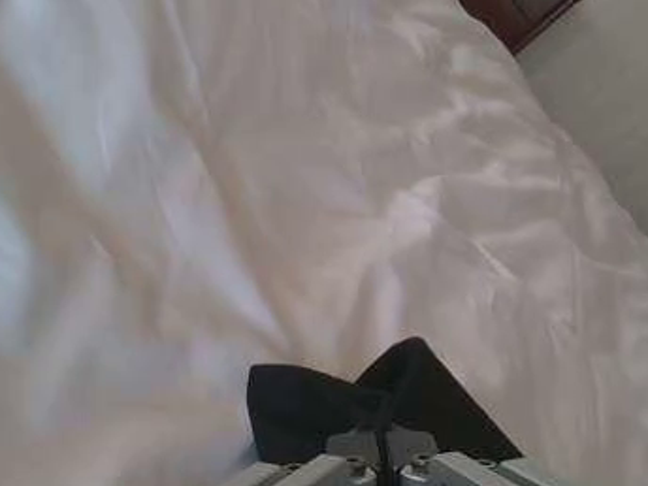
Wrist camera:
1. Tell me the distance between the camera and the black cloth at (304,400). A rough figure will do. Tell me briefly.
Its depth is about 10 inches.
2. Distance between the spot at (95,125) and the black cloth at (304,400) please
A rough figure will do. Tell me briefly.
Roughly 5 inches in a straight line.
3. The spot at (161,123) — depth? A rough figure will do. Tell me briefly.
Around 12 inches.
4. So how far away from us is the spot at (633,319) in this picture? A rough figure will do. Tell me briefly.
I'd estimate 33 inches.
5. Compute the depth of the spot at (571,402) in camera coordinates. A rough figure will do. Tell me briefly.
That's 19 inches.
